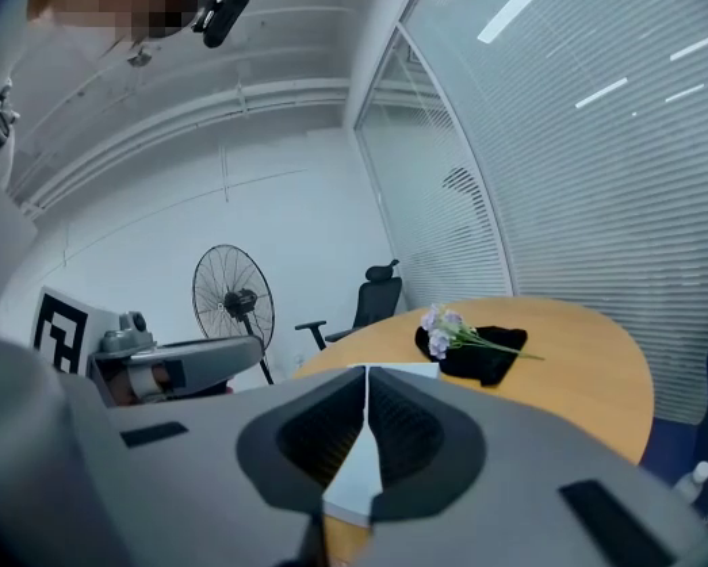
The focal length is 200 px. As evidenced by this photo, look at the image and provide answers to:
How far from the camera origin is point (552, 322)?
428mm

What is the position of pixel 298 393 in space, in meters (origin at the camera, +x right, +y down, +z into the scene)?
(-0.023, 0.046, 0.079)

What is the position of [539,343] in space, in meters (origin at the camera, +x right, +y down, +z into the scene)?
(0.459, 0.162, 0.386)

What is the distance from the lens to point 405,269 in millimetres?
1731

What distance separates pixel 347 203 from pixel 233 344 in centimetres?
194.9

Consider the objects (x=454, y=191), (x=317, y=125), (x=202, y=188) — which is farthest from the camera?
(x=317, y=125)

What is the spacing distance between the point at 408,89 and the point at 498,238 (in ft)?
3.390

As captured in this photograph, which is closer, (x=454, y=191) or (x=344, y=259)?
(x=454, y=191)

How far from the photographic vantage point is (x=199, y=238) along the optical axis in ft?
5.484

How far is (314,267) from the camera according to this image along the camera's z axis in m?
1.853

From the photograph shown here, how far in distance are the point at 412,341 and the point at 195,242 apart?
2.052m

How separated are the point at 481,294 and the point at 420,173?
80.2 cm

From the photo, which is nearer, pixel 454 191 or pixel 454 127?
pixel 454 127

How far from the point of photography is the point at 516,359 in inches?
14.88

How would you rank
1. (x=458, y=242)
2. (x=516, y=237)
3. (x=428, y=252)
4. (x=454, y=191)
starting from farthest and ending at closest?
1. (x=428, y=252)
2. (x=458, y=242)
3. (x=454, y=191)
4. (x=516, y=237)

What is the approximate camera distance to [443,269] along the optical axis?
1201 millimetres

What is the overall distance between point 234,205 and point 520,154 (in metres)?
2.162

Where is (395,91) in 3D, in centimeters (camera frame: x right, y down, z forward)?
(25.2, -125.9, 97.8)

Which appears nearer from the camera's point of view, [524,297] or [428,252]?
[524,297]

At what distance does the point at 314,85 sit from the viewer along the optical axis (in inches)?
53.31

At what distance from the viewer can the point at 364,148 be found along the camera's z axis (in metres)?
1.710

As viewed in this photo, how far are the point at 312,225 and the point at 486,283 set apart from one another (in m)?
1.537

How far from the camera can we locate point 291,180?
72.09 inches
